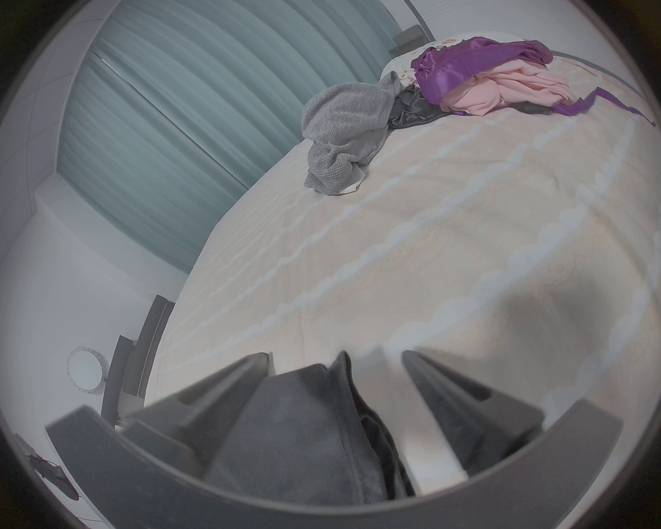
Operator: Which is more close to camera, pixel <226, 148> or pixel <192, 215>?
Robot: pixel <226, 148>
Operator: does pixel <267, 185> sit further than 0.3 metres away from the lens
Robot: yes
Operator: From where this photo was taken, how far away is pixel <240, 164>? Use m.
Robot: 1.247 metres
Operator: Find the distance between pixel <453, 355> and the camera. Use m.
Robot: 0.081 metres
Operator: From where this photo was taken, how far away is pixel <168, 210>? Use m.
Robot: 1.397 metres
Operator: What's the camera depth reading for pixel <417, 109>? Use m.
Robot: 0.228 metres
